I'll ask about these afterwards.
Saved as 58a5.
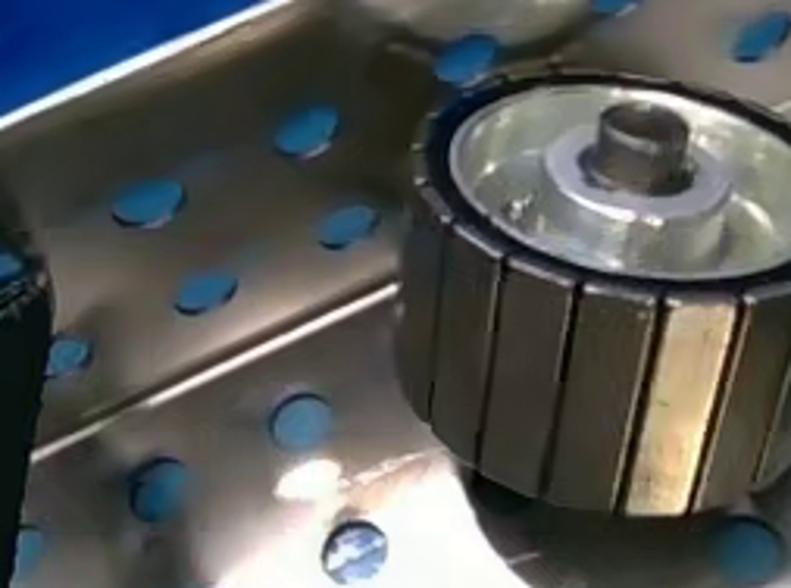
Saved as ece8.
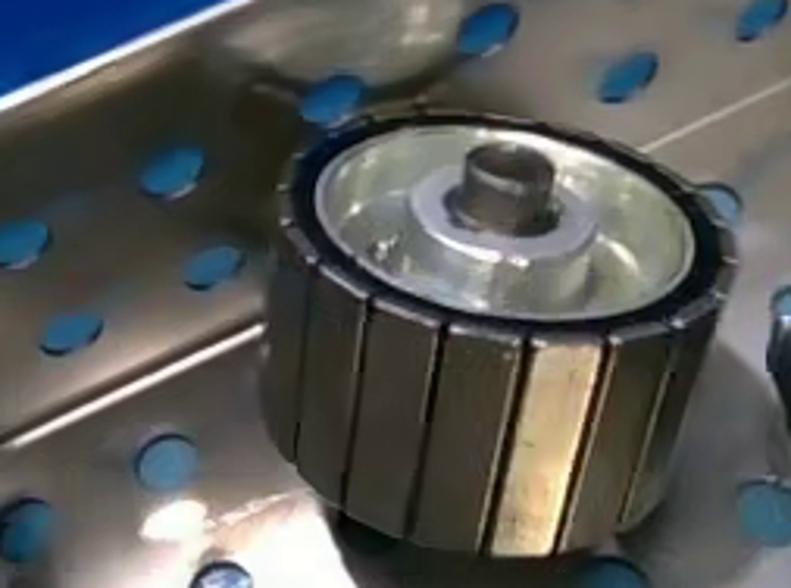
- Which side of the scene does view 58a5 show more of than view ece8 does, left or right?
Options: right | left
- left
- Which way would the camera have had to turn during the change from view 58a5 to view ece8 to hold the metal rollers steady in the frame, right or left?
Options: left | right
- left
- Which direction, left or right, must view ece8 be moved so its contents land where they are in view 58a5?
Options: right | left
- right
